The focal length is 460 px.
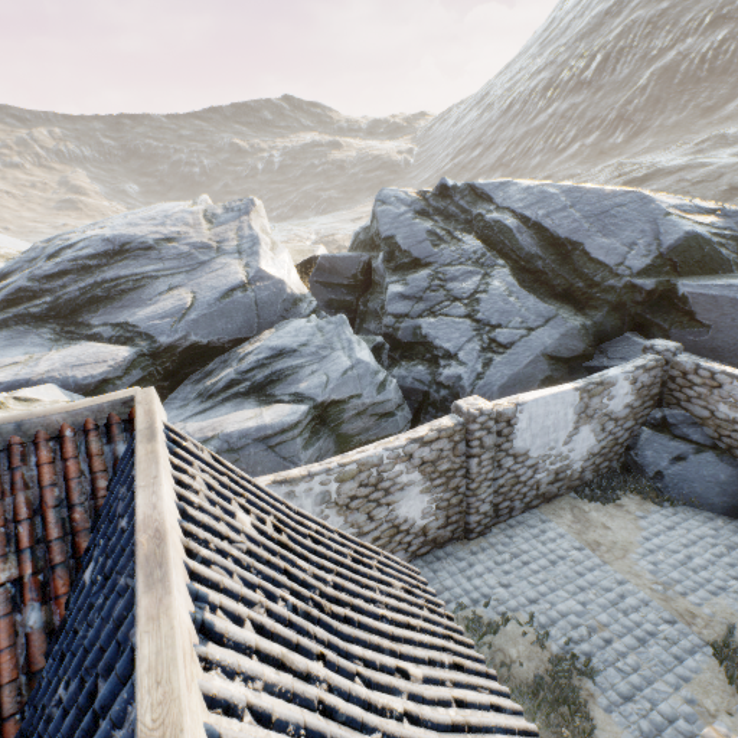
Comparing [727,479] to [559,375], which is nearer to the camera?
[727,479]

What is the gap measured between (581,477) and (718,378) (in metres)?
3.87

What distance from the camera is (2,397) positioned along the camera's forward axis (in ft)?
37.3

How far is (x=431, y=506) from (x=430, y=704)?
6.22m

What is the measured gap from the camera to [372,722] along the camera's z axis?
277cm

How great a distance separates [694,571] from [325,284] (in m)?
16.1

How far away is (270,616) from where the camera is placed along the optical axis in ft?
9.42

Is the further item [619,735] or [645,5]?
[645,5]

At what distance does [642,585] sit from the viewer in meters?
9.08

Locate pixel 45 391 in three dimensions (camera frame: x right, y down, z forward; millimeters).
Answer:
(-8726, 589, 12390)

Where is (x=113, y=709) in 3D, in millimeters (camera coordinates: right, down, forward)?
(-1111, 1477, 2011)

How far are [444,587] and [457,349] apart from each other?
673 cm

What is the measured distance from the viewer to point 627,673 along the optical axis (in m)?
7.57

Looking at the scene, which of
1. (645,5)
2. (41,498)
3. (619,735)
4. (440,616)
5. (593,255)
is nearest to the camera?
(41,498)

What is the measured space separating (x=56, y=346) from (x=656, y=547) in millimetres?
18271

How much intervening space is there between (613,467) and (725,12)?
8440 centimetres

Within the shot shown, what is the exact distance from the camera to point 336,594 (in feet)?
12.7

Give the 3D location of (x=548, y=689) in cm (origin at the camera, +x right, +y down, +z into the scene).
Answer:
(279, 497, 723)

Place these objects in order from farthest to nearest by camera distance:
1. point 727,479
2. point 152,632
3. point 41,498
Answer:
1. point 727,479
2. point 41,498
3. point 152,632

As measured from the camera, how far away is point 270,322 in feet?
53.8

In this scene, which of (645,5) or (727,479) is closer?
(727,479)

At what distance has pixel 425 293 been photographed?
51.6 feet

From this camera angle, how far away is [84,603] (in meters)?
3.12
